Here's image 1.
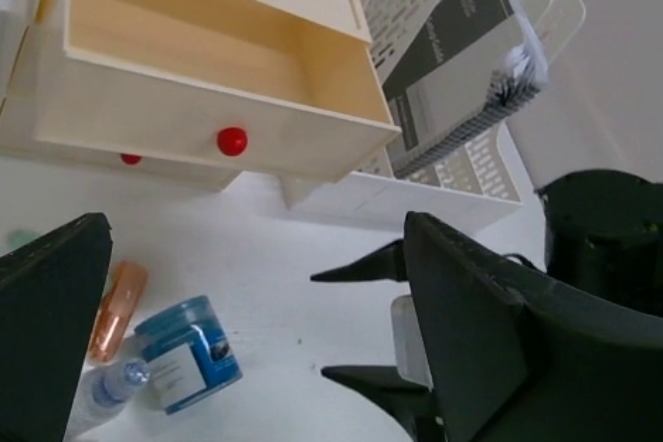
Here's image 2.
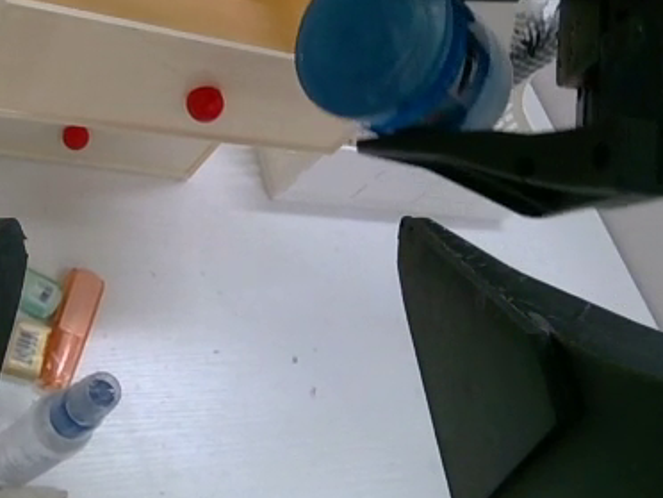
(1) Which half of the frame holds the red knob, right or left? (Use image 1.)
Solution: left
